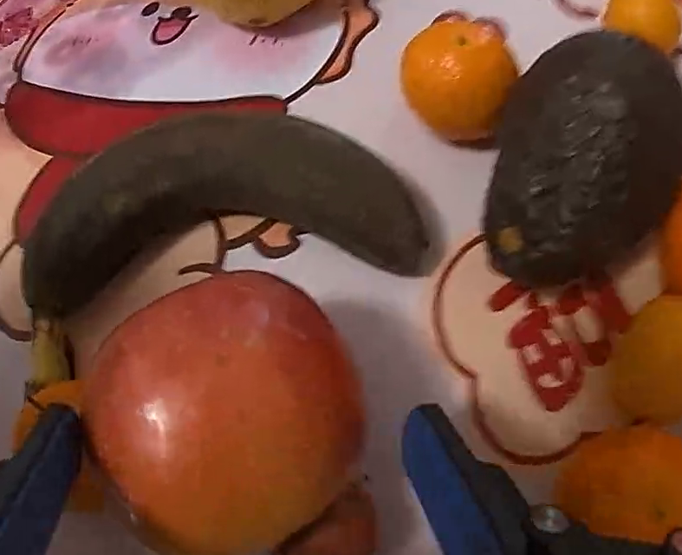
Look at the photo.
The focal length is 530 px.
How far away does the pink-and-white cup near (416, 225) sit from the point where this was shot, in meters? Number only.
no pink-and-white cup visible
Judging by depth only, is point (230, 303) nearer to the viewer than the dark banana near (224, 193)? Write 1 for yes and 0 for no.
1
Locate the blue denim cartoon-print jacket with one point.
blue denim cartoon-print jacket not visible
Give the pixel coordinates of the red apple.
(233, 419)
